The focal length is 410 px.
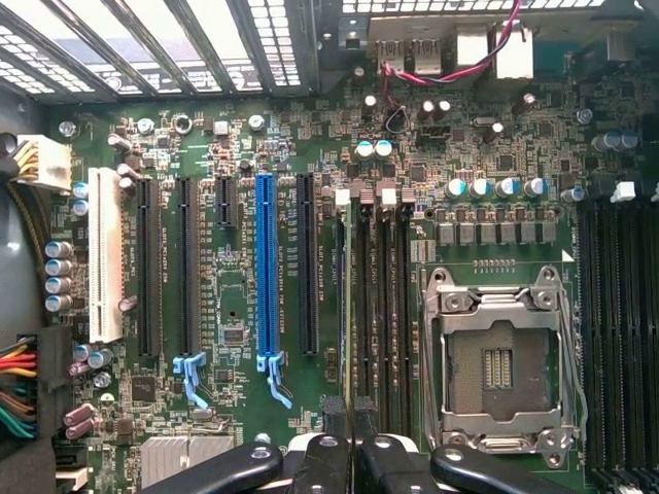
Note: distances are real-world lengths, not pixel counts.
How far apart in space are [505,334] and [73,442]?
0.750 feet

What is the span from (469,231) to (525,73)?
76mm

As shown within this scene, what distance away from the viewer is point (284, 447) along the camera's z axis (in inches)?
8.20

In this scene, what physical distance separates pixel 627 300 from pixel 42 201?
30.5 centimetres

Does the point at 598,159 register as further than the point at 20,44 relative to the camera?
Yes

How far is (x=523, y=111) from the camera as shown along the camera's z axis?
207 millimetres

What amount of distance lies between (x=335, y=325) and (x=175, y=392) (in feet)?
0.295

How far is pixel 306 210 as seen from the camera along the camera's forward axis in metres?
0.204

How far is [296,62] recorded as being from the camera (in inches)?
6.98

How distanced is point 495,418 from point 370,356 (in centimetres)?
7.1

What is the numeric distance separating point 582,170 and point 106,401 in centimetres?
27.7

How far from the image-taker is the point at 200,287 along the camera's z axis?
0.211m

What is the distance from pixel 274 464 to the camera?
0.086m

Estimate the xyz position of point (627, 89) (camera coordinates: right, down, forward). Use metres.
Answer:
(0.158, -0.086, 0.211)

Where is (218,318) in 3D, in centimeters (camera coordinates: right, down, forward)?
(-5.7, 3.5, 21.0)

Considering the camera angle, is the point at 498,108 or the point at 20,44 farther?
the point at 498,108

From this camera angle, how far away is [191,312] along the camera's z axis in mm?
204

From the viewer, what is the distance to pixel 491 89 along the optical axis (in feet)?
0.647

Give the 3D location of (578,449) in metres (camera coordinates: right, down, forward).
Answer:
(0.128, 0.101, 0.206)

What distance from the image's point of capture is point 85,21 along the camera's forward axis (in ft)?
0.476
